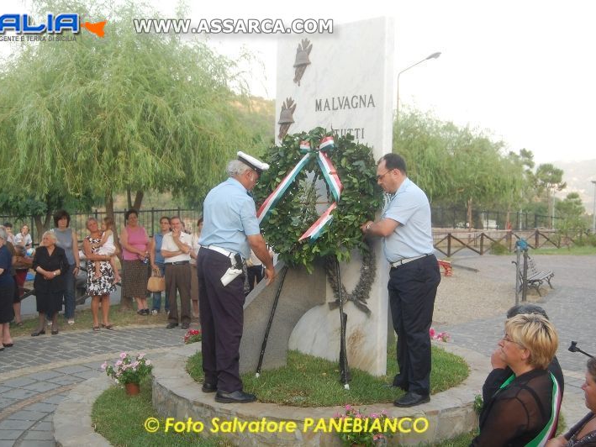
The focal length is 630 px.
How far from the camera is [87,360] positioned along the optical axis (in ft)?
26.9

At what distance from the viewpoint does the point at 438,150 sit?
31.7 metres

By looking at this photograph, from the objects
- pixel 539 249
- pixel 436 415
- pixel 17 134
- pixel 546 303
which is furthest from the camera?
pixel 539 249

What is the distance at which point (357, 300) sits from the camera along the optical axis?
19.4ft

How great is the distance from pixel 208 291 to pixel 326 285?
1.48 m

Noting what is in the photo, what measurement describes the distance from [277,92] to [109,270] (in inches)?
193

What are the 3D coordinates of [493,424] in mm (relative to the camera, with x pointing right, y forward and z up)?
(1005, 3274, -1037)

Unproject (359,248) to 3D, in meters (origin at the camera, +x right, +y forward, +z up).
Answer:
(0.54, 5.61, -0.22)

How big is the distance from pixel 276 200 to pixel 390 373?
1.94m

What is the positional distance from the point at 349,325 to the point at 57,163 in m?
6.54

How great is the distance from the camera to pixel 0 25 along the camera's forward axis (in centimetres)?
1135

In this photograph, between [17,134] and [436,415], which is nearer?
[436,415]

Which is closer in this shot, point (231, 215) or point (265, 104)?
point (231, 215)

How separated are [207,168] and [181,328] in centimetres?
303

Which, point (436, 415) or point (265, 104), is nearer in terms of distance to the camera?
point (436, 415)

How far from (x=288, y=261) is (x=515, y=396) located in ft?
9.36

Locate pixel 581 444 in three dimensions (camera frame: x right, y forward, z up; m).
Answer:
(1.38, 3.10, -1.08)

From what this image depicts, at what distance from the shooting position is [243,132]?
12569mm

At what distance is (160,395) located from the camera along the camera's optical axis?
559 cm

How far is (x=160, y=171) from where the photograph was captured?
35.6 feet

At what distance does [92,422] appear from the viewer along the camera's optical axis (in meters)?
5.50

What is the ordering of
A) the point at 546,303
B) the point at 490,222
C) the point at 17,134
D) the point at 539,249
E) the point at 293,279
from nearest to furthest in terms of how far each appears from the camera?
1. the point at 293,279
2. the point at 17,134
3. the point at 546,303
4. the point at 539,249
5. the point at 490,222

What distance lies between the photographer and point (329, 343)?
6.22 metres
